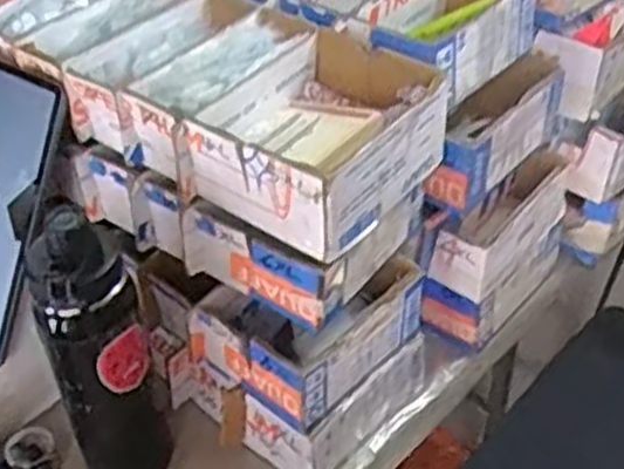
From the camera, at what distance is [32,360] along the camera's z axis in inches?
32.73

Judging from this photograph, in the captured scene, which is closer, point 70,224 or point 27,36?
point 70,224

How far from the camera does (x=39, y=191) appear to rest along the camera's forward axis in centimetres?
76.2

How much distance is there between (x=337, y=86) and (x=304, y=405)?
273 mm

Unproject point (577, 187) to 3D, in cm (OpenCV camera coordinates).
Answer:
(27.2, -4.9, 90.9)

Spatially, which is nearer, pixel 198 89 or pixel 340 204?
pixel 340 204

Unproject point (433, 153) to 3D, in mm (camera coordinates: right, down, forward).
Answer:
(97, -65, 704)

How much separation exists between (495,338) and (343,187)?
1.226 feet

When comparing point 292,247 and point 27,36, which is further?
point 27,36

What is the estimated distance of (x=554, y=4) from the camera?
0.817 m

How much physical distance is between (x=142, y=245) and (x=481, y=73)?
33.4 cm

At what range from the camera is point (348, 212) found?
62.9cm

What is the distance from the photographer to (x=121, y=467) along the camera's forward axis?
0.796 meters

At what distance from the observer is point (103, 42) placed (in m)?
0.746

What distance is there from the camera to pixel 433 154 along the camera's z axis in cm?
70.4

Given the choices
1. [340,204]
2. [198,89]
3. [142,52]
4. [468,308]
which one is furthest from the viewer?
[468,308]

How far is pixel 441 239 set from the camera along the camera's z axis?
2.648ft

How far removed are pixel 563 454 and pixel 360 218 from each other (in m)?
0.217

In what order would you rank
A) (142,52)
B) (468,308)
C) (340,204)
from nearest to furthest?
1. (340,204)
2. (142,52)
3. (468,308)

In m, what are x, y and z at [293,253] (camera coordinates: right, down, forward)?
(-0.014, 0.014, 0.654)

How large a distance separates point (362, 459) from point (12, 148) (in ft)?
1.388

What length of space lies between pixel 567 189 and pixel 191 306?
0.405 m

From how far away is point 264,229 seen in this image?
0.652m
